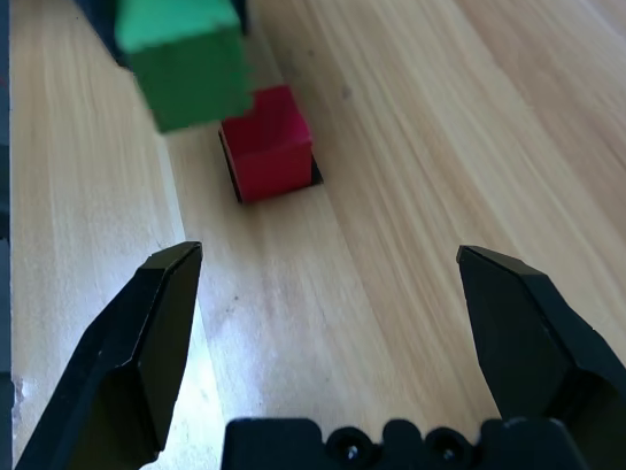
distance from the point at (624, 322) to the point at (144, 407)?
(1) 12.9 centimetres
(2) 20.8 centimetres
2

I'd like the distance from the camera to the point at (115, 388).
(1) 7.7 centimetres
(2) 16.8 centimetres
1

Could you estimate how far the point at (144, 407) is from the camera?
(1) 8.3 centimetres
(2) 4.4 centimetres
1

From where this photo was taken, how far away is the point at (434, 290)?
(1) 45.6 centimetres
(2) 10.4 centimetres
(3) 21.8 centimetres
3

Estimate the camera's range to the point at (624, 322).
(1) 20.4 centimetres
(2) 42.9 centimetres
1

